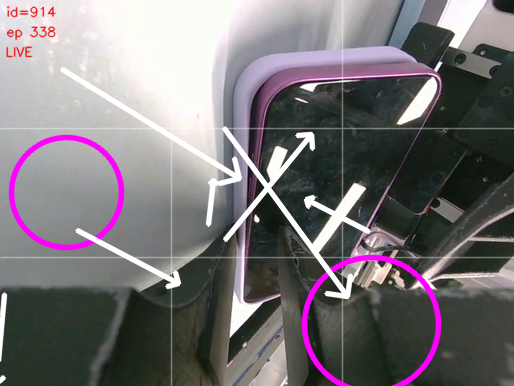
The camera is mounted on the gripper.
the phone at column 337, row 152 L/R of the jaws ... right
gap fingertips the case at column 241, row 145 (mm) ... 49
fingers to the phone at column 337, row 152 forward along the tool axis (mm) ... 18
